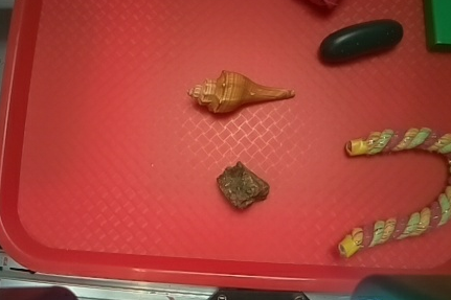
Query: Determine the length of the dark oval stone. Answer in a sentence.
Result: My estimate is 7.2 cm.
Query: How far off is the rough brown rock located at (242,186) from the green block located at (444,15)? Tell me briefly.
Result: Looks like 22.9 cm.
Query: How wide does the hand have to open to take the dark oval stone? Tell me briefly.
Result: Something like 2.7 cm.
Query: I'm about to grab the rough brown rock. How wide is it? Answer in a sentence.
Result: I'd estimate 3.5 cm.
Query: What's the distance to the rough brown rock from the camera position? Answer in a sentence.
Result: The rough brown rock sits about 27.0 cm away.
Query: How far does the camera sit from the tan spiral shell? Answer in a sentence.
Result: The tan spiral shell sits about 26.5 cm away.
